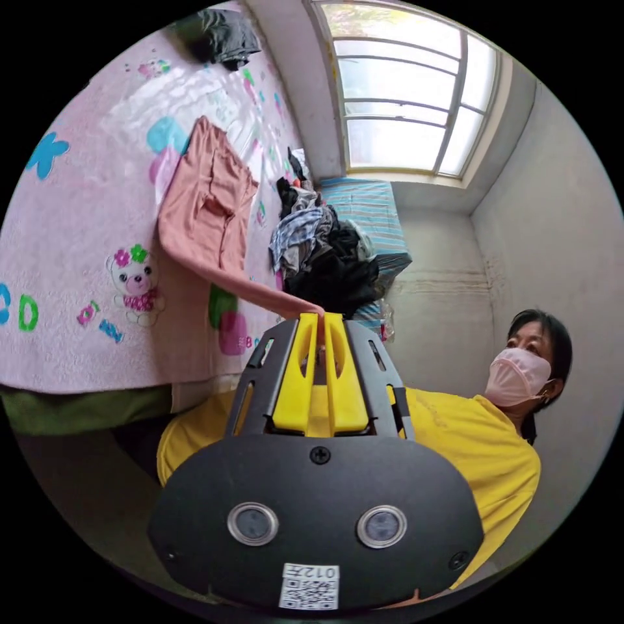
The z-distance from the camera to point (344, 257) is four feet.
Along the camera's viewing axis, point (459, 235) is seven feet out.
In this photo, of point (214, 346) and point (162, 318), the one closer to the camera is point (162, 318).
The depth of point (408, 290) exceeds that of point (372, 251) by three feet.
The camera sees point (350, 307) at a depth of four feet.
